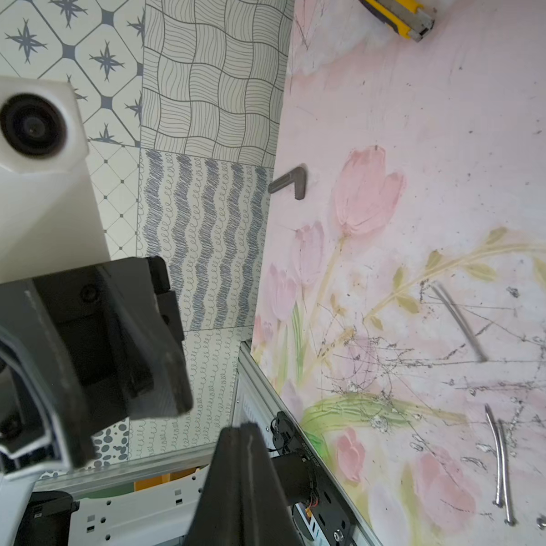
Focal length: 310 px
The arm brings its fingertips to the yellow utility knife at column 418, row 25 by translating the gripper 181 mm right, 153 mm up and 317 mm forward.
Ignoring sideways offset, the nail at column 491, row 419 is ahead of the fingertips along the gripper's axis by 119 mm.
Lining my fingers up with the nail at column 491, row 419 takes a sideways move of 216 mm right.
